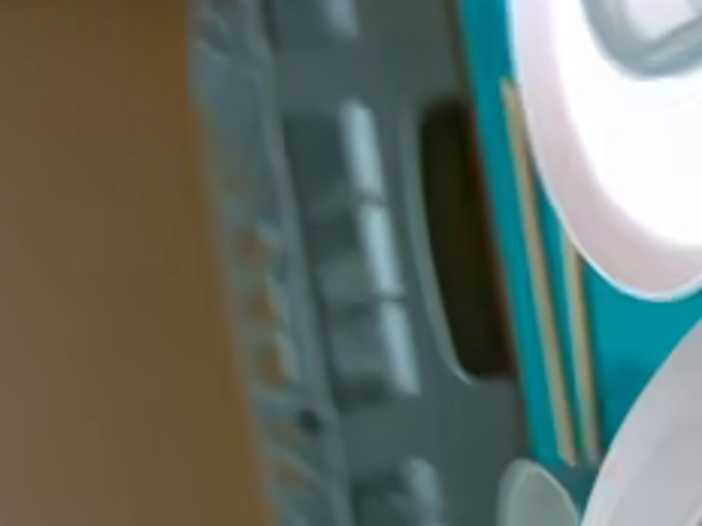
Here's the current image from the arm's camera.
The z-distance from the camera to pixel (222, 146) is 970 mm.
The z-distance from the camera to pixel (195, 285) is 1034 mm.
The z-distance from the camera to pixel (364, 297) is 525 mm.
The z-distance from the camera to pixel (62, 182) is 1013 mm.
The z-distance from the camera to pixel (567, 95) is 376 mm.
